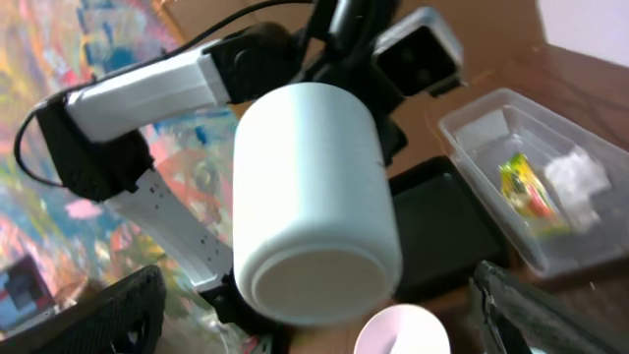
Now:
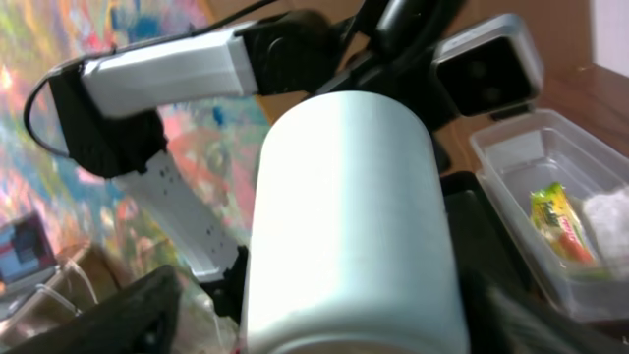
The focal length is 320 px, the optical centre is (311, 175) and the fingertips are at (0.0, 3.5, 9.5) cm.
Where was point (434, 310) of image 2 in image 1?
[373, 226]
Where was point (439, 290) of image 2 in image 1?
[376, 214]
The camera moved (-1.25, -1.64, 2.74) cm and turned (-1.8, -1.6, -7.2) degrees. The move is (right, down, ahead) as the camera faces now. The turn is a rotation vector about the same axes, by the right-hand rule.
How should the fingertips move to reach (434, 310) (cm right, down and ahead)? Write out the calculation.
Match in image 1: (373, 226)
Lens distortion: small
With the camera's turn undone = (373, 226) rotated by (1.8, 1.6, 7.2) degrees = (376, 224)
Shift in y = 224 - 310 = -86 px
Pixels from centre = 224 - 175 = 49 px
Depth = (focal length * move down - pixels from centre * move ahead) / shift = (320 * (-1.64) - 49 * 2.74) / (-86) = (-524.8 - 134.26) / (-86) = -659.06 / (-86) = 7.7 cm
Right of the camera = (x - centre x) * depth / focal length = (434 - 311) * 7.7 / 320 = 3.0 cm
Down from the camera = (y - centre y) * depth / focal length = (310 - 175) * 7.7 / 320 = 3.2 cm
From the fingertips = (right, down, depth) - fingertips = (3.0, 3.2, 7.7) - (0.0, 3.5, 9.5) = (3.0, -0.3, -1.8) cm
If I closed now, would that point be between the fingertips? maybe
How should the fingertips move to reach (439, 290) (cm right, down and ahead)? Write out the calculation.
Match in image 1: (376, 214)
Lens distortion: small
With the camera's turn undone = (376, 214) rotated by (1.8, 1.6, 7.2) degrees = (380, 212)
Shift in y = 212 - 290 = -78 px
Pixels from centre = 212 - 175 = 37 px
Depth = (focal length * move down - pixels from centre * move ahead) / shift = (320 * (-1.64) - 37 * 2.74) / (-78) = (-524.8 - 101.38) / (-78) = -626.18 / (-78) = 8.0 cm
Right of the camera = (x - centre x) * depth / focal length = (439 - 311) * 8.0 / 320 = 3.2 cm
Down from the camera = (y - centre y) * depth / focal length = (290 - 175) * 8.0 / 320 = 2.9 cm
From the fingertips = (right, down, depth) - fingertips = (3.2, 2.9, 8.0) - (0.0, 3.5, 9.5) = (3.2, -0.6, -1.5) cm
If I closed now, would that point be between the fingertips? maybe
